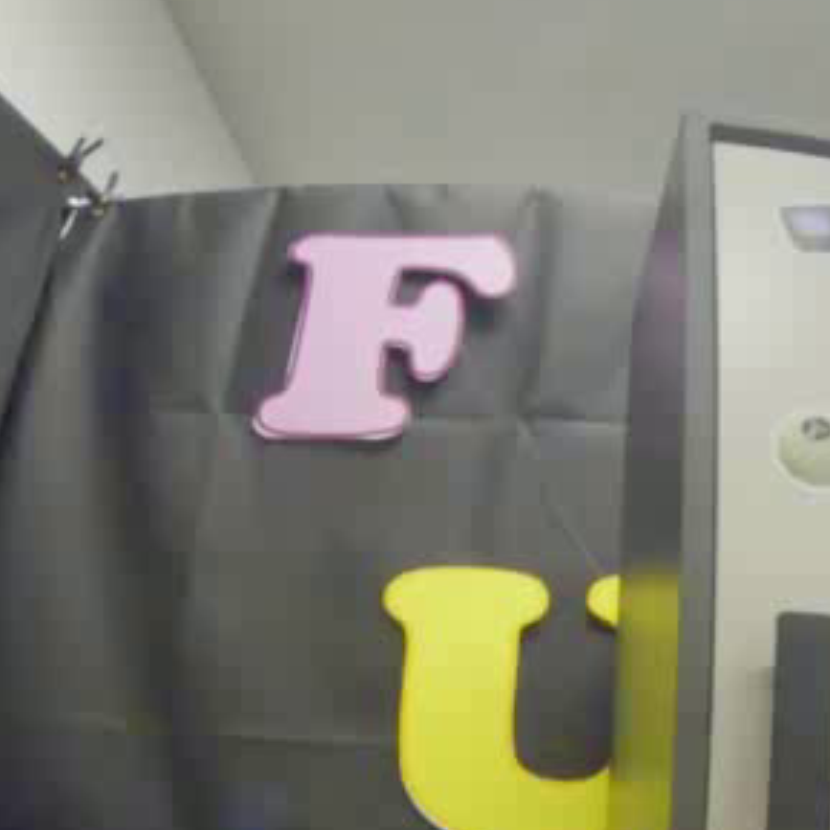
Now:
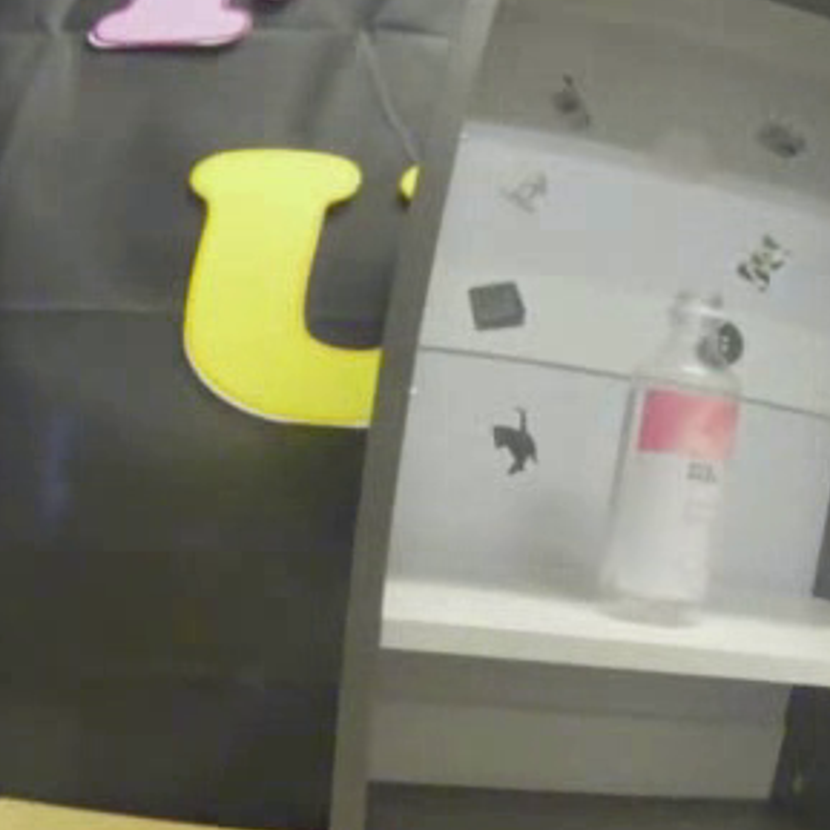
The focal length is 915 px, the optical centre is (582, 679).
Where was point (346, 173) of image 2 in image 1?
[532, 592]
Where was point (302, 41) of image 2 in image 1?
[464, 434]
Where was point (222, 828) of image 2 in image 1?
out of view
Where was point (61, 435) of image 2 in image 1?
out of view
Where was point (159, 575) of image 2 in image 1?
out of view
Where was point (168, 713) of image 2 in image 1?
out of view
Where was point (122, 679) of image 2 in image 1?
out of view
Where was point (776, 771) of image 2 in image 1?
out of view
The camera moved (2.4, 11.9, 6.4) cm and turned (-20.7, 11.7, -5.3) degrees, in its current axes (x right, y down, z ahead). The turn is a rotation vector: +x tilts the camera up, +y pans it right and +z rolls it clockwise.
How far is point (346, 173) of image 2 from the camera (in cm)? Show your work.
In image 1: (532, 592)
Lens distortion: too large to triangulate
Estimated depth: about 73.5 cm
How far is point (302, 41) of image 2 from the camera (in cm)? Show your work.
In image 1: (464, 434)
Lens distortion: too large to triangulate
Estimated depth: about 69.2 cm
